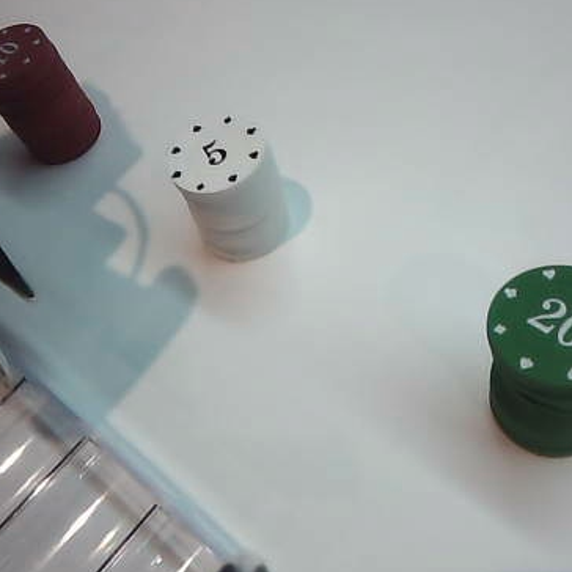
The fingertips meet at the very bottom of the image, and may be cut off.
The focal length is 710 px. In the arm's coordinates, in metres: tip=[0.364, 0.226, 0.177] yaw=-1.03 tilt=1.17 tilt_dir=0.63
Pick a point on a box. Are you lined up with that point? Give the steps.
Box: pixel (36, 517)
Where the gripper would land if it went straight down: below the picture
Error right in the picture ≈ -0.124 m
Error up in the picture ≈ 0.054 m
Picture right, in the arm's axes = (cos(yaw), sin(yaw)) = (cos(-1.03), sin(-1.03)) = (0.515, -0.857)
Picture up, in the arm's axes = (-sin(yaw), cos(yaw)) = (0.857, 0.515)
Move = error right * picture right + error up * picture up = -0.124 * (0.515, -0.857) + 0.054 * (0.857, 0.515) = (-0.018, 0.134) m
New position = tip + move = (0.364, 0.226) + (-0.018, 0.134) = (0.346, 0.360) m
Distance to move = sqrt((-0.018)^2 + 0.134^2) = 0.135 m
Lined up (within 0.02 m)? 0.135 >= 0.02, so no
